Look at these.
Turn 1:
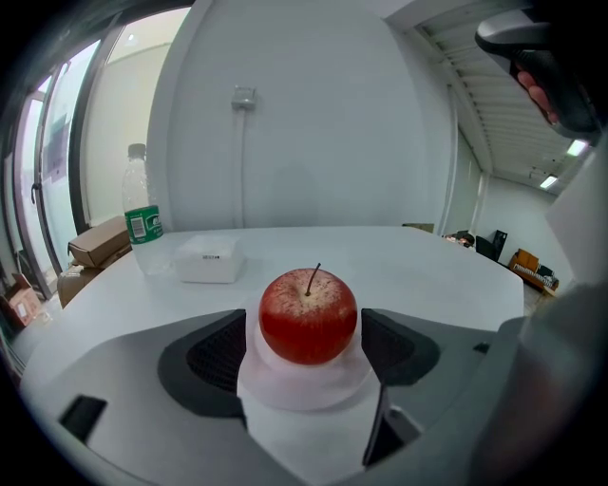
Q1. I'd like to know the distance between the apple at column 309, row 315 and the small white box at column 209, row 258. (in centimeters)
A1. 17.8 cm.

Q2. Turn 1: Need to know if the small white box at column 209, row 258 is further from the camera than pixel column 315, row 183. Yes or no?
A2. No.

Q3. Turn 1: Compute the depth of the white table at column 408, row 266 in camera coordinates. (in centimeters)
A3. 29.1 cm.

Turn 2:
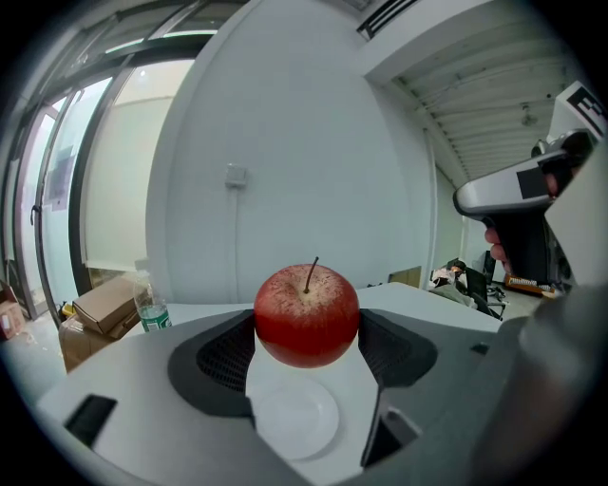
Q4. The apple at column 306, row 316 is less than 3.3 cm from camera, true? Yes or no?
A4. No.

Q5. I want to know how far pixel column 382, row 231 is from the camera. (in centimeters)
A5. 91.8 cm.

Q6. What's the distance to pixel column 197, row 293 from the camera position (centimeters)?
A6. 50.1 cm.

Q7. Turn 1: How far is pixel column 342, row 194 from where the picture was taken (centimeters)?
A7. 66.8 cm.

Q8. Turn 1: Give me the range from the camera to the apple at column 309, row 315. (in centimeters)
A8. 7.3 cm.

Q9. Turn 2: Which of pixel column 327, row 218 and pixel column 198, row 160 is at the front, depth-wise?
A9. Pixel column 198, row 160.

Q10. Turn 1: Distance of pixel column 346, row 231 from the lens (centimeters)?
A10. 53.3 cm.

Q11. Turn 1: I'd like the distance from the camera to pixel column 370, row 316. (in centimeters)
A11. 7.1 cm.

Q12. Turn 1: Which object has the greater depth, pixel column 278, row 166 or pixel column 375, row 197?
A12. Pixel column 375, row 197.

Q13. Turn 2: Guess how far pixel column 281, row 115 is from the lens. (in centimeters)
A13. 55.4 cm.

